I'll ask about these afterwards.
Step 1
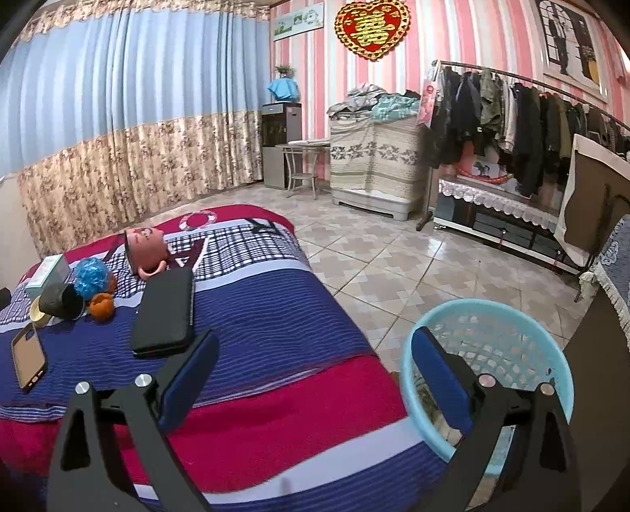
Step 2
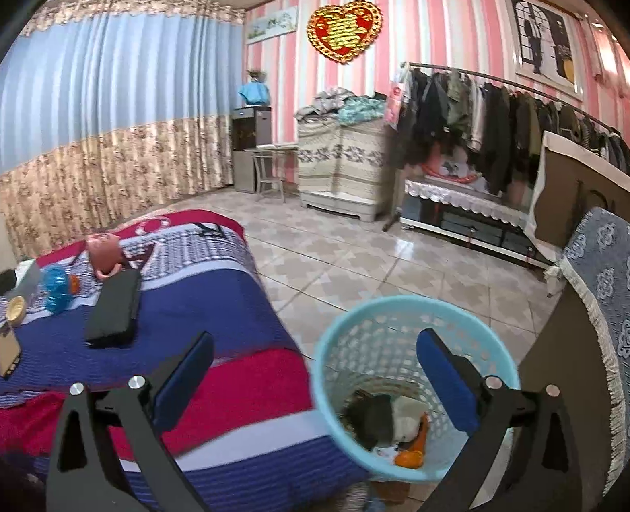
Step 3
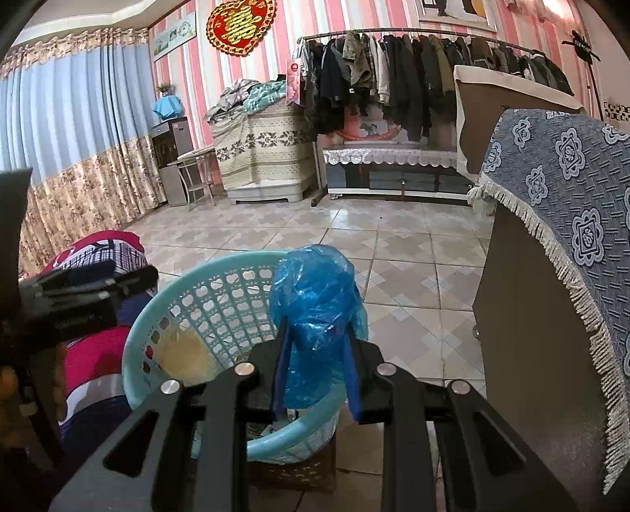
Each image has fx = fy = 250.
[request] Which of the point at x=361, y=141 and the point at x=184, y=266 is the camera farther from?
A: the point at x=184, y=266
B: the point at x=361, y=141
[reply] B
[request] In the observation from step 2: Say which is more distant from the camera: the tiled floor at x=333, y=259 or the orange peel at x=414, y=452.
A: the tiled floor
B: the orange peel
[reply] A
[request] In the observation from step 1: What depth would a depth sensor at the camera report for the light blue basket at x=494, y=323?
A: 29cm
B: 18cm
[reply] A
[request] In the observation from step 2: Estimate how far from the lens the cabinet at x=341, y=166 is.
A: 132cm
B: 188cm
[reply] B
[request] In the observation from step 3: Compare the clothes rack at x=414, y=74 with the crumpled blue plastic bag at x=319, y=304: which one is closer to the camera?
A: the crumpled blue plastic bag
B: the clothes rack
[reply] A
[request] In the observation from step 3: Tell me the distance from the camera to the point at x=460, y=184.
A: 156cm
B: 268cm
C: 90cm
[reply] A
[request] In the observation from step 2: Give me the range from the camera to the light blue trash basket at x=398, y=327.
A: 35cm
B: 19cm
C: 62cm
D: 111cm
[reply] A
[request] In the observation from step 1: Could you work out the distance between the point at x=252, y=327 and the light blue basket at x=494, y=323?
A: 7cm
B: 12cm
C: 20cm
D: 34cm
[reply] D
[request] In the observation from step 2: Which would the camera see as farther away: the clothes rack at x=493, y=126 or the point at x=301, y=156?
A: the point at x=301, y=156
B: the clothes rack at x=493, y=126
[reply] A
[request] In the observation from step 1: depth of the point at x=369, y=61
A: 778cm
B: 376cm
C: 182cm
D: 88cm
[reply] C
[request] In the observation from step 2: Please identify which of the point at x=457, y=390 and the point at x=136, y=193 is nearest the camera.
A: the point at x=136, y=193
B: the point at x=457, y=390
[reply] B
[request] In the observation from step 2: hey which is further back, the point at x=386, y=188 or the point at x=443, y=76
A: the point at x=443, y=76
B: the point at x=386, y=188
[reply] B
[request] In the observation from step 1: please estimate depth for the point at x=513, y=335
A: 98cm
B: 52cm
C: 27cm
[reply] C
